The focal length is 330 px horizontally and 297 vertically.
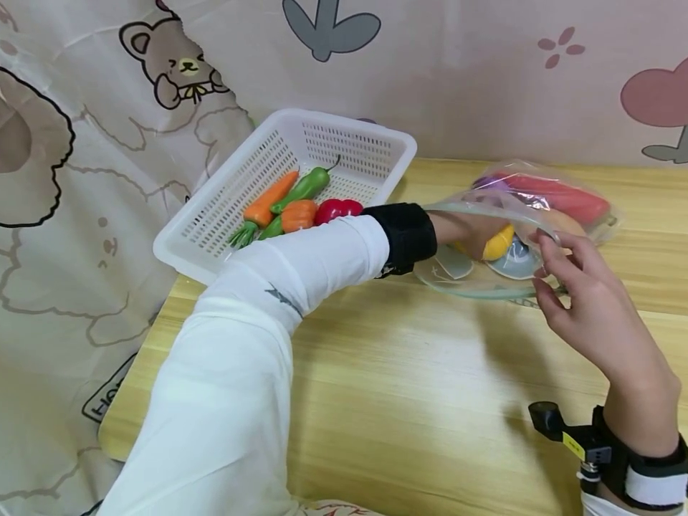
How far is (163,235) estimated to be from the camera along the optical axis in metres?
0.480

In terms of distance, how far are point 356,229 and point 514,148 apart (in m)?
0.383

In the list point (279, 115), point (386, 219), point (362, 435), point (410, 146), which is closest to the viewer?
point (386, 219)

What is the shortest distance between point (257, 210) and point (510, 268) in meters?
0.412

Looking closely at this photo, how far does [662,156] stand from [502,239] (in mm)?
313

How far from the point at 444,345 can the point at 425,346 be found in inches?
1.01

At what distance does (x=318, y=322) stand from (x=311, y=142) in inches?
13.89

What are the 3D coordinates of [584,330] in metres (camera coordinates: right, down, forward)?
(0.184, 0.061, 0.236)

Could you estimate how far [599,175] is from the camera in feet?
1.697

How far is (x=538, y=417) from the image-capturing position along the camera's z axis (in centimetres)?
30.2

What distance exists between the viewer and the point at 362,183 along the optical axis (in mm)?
580

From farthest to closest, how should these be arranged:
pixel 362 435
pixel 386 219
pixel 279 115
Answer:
1. pixel 279 115
2. pixel 362 435
3. pixel 386 219

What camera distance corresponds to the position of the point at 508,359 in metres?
0.409

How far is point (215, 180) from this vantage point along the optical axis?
1.688 ft

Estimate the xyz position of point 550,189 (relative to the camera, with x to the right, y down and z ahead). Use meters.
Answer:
(0.288, -0.106, 0.436)

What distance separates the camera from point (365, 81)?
0.455 metres

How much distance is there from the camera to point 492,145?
19.85 inches

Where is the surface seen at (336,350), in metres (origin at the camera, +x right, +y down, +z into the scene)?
(-0.009, 0.143, 0.458)

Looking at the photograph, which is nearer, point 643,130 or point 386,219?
point 386,219

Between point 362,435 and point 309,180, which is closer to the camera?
point 362,435

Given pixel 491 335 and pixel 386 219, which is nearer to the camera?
pixel 386 219

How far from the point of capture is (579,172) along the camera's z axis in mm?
520

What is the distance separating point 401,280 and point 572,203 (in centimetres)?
26.2
